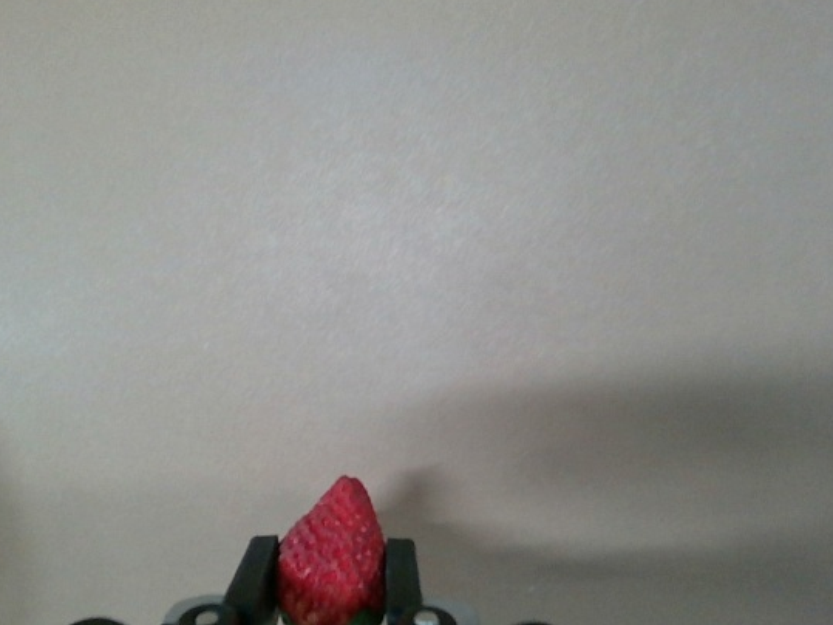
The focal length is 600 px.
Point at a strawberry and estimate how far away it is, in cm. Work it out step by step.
Location: (331, 559)
Endpoints: (277, 560), (384, 560)
Size in the image = 384 - 277 = 107 px
Real size ≈ 2.5 cm
Distance from the camera = focal length × real size / size in the image = 600 × 2.5 / 107 = 14.0 cm
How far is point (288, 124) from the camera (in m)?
0.192
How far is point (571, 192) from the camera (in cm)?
17.1
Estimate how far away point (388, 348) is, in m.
0.189
